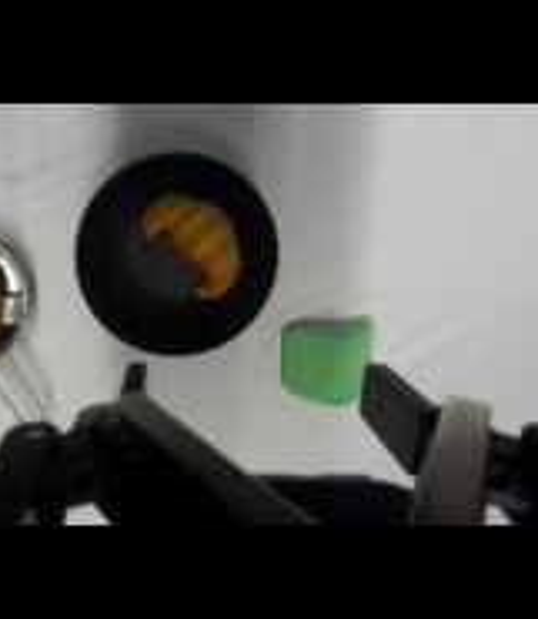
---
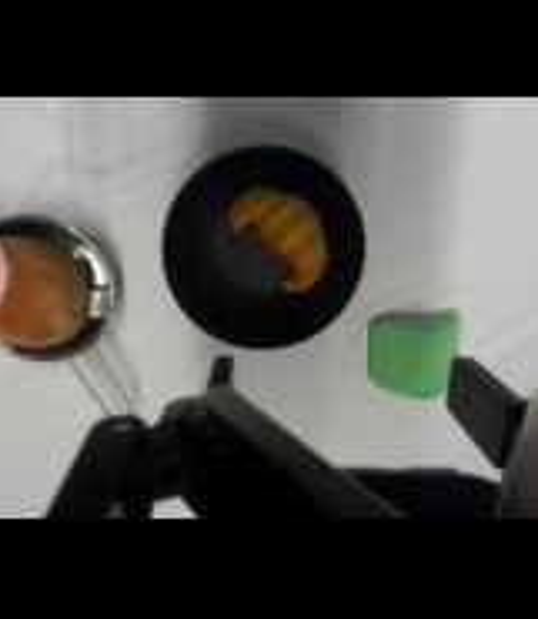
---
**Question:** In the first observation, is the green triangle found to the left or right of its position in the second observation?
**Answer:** left

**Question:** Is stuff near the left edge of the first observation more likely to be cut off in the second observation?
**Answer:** no

